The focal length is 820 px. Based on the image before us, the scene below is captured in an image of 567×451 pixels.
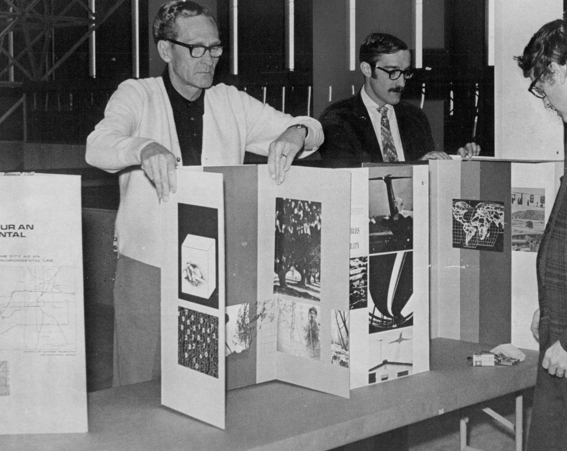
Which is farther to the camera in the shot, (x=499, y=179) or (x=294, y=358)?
(x=499, y=179)

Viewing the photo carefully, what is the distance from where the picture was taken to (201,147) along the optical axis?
7.15 ft

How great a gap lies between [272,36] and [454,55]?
91.6 inches

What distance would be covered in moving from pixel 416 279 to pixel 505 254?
0.48 meters

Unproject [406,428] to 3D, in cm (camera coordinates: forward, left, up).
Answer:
(275, -41, -68)

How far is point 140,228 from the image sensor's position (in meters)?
2.06

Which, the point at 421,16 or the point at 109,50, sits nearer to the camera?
the point at 421,16

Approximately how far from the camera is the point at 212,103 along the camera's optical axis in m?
2.19

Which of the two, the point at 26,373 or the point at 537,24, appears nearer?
the point at 26,373

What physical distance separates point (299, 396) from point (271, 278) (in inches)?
9.5

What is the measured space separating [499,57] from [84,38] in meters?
7.87

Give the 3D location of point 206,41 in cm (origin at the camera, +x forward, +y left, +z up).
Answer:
(209, 20, 46)

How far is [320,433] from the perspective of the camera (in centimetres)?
141

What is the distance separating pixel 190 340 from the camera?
143 centimetres

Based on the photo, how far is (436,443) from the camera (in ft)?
10.3

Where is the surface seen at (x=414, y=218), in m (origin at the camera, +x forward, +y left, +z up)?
(1.72, -0.28, 0.01)

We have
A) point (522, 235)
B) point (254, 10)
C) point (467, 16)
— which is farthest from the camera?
point (254, 10)

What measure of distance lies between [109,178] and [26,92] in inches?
194

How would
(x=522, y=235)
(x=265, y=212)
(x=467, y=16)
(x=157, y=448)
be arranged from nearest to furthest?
(x=157, y=448), (x=265, y=212), (x=522, y=235), (x=467, y=16)

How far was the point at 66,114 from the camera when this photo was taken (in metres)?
9.83

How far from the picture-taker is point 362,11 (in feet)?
24.1

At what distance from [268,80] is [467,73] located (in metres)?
2.48

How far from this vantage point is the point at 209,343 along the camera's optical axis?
4.52 ft
